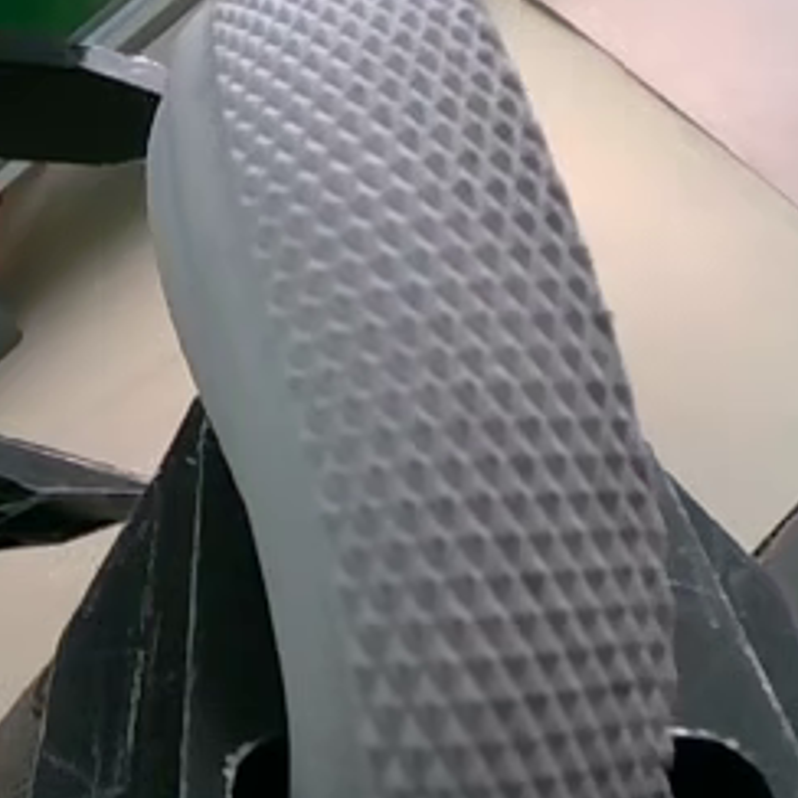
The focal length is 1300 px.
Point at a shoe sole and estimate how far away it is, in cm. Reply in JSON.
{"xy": [443, 430], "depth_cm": 6.4}
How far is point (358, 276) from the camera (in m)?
0.066
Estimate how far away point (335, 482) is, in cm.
6.3
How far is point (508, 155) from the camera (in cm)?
7.1
